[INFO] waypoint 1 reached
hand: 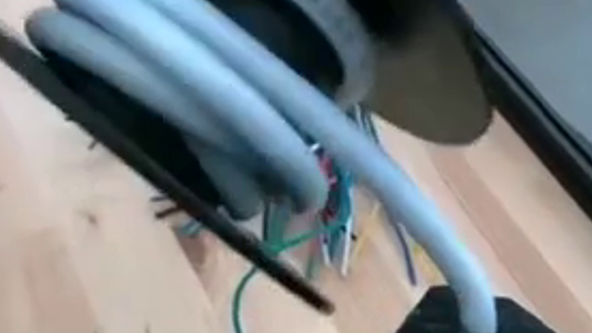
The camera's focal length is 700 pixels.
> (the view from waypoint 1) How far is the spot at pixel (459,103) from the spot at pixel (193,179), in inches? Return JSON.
{"answer_in": 1.4}
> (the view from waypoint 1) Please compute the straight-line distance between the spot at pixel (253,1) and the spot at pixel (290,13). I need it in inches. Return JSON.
{"answer_in": 0.2}
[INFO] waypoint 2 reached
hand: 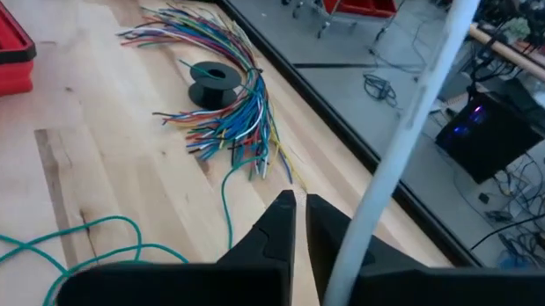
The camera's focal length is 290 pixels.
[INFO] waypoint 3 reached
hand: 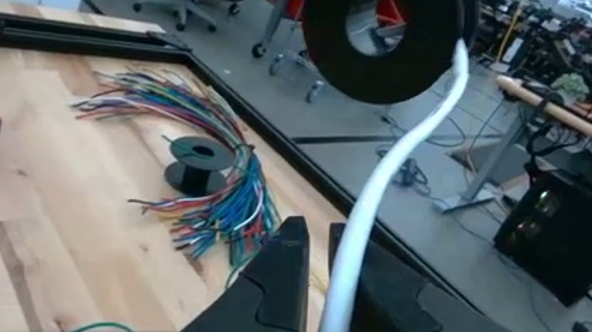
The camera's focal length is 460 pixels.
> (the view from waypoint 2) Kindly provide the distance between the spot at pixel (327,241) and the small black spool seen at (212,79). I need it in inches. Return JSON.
{"answer_in": 12.8}
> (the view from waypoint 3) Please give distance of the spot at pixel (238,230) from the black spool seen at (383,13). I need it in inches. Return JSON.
{"answer_in": 10.9}
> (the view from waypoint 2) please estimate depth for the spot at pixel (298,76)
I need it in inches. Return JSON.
{"answer_in": 19.4}
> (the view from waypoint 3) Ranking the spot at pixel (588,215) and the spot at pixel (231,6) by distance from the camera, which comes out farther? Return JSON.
{"answer": "spot at pixel (231,6)"}
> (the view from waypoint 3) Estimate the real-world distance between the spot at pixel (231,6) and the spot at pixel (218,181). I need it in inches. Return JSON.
{"answer_in": 171.7}
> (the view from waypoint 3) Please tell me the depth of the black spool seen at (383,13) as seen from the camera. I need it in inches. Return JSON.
{"answer_in": 7.7}
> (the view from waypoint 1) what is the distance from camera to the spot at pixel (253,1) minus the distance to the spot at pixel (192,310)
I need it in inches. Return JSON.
{"answer_in": -8.4}
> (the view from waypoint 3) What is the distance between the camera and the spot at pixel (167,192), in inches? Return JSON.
{"answer_in": 17.9}
